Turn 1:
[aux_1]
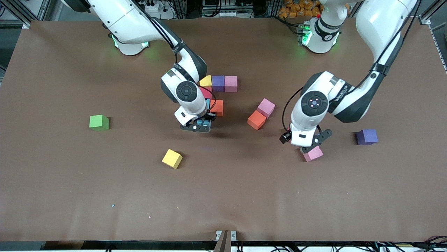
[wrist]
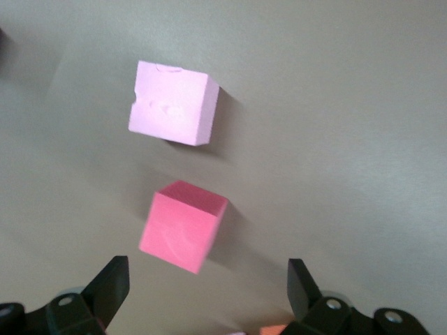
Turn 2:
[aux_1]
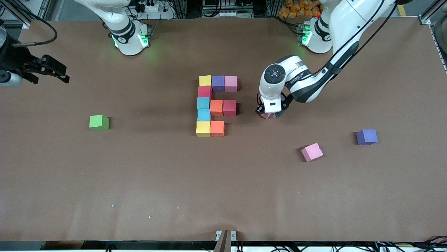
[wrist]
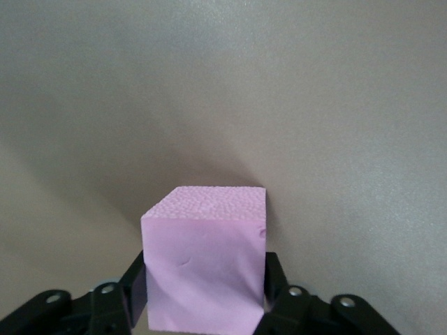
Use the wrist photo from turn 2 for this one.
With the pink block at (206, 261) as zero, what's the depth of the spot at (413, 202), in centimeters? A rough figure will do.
4 centimeters
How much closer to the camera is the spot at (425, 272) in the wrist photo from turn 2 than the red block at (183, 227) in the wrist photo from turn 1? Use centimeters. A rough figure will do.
7 centimeters
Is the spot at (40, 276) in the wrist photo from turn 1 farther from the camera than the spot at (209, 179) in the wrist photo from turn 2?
yep
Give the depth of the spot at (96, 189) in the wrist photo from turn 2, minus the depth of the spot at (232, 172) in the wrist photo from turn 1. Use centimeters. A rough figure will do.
-9 centimeters
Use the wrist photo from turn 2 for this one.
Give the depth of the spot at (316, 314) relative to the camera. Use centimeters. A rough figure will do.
11 centimeters
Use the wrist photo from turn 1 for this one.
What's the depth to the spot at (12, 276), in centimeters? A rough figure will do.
35 centimeters
